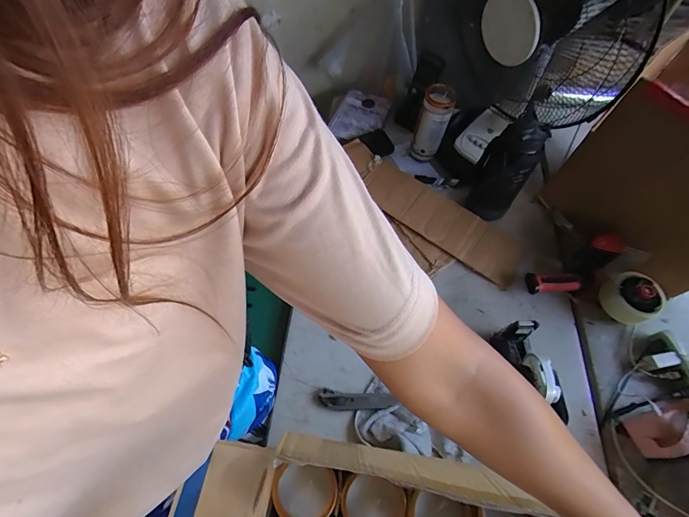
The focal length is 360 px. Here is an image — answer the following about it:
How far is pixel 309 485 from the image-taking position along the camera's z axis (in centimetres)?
46.1

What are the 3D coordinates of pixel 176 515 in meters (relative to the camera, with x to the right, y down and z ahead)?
(-0.175, 0.268, 0.373)

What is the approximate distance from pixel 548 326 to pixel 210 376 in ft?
2.36

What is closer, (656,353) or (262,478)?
(262,478)

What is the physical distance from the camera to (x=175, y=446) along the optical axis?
333 mm

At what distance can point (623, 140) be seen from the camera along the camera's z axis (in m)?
0.77

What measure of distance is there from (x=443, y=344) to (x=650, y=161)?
812 mm

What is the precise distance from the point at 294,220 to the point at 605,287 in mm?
846

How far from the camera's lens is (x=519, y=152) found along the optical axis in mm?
694

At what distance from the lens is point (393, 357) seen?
0.23m

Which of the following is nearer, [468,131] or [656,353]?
[656,353]

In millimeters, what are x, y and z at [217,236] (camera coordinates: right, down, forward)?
(-69, -12, 195)

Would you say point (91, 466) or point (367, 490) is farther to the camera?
point (367, 490)

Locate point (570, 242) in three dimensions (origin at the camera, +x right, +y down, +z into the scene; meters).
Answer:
(0.537, -0.039, 0.851)

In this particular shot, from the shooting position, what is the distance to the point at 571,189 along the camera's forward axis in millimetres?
881

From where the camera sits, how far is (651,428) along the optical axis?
0.62 meters

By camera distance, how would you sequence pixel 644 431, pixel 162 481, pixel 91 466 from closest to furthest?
1. pixel 91 466
2. pixel 162 481
3. pixel 644 431

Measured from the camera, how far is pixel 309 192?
0.19 meters

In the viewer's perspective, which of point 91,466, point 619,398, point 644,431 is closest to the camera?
point 91,466

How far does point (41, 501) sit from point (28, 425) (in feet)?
0.32

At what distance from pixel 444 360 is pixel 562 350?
2.135ft

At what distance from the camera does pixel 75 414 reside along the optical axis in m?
0.20

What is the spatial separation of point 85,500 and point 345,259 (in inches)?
11.11
